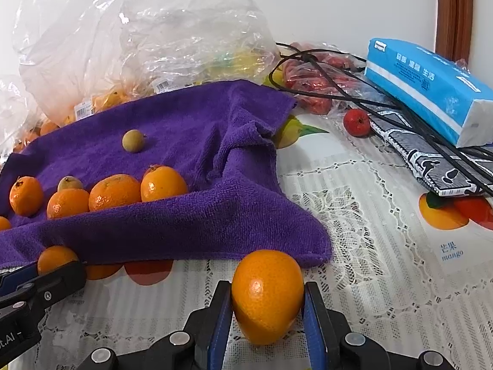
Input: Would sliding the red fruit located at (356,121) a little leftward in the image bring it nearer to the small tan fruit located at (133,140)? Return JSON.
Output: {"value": "yes"}
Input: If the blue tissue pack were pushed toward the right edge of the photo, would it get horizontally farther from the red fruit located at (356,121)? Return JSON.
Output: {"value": "yes"}
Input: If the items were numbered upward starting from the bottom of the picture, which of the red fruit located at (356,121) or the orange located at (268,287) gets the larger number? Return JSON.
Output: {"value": "the red fruit"}
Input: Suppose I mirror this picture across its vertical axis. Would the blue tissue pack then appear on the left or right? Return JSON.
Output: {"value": "left"}
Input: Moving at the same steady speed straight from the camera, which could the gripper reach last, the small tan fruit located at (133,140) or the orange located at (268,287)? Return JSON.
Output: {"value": "the small tan fruit"}
